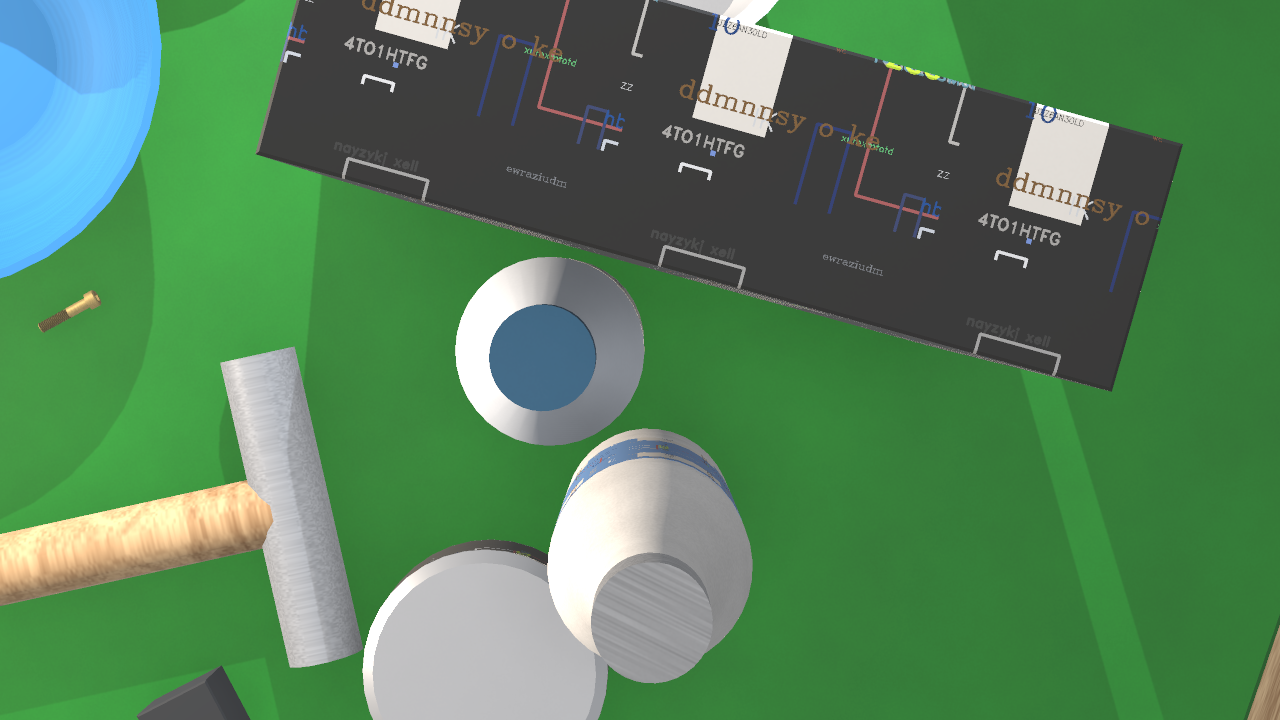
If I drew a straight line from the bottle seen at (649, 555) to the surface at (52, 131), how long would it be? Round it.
I'd say 13 inches.
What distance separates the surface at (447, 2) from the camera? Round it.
It's about 17 inches away.
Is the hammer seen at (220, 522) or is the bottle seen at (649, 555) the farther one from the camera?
Probably the hammer.
